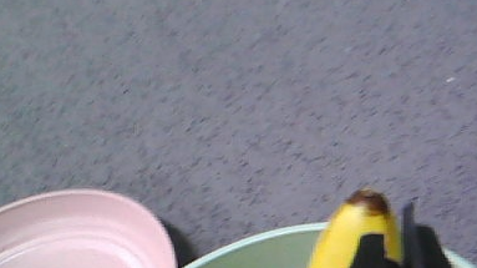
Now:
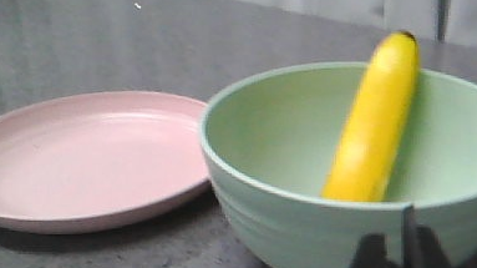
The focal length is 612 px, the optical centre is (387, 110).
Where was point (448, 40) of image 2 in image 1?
out of view
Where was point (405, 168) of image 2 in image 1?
out of view
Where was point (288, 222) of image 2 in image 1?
out of view
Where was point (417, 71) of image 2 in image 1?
hidden
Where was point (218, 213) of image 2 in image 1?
out of view
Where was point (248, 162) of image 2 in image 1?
out of view
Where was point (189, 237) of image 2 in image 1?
out of view
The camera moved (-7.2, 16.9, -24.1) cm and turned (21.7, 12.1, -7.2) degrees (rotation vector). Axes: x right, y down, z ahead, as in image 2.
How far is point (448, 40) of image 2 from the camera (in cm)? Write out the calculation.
Match in image 1: out of view, so can't triangulate
Estimated depth ≈ 84.7 cm
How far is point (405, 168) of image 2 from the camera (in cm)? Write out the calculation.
Match in image 1: out of view, so can't triangulate
Estimated depth ≈ 45.1 cm
